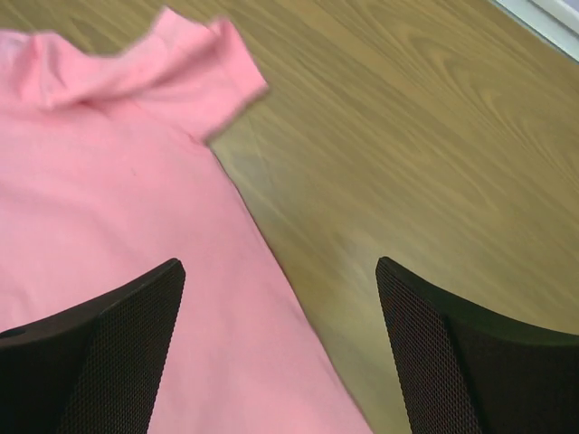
lateral correction for the pink cloth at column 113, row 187 = left
remaining fingertip advance to the pink cloth = 5.4 inches
